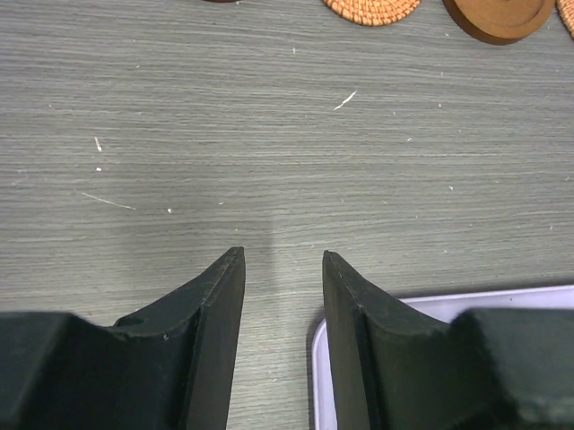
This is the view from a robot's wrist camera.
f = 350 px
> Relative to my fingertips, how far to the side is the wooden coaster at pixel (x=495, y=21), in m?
right 0.179 metres
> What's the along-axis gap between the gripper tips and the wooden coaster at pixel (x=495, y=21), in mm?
236 millimetres
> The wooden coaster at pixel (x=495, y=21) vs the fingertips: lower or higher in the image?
higher
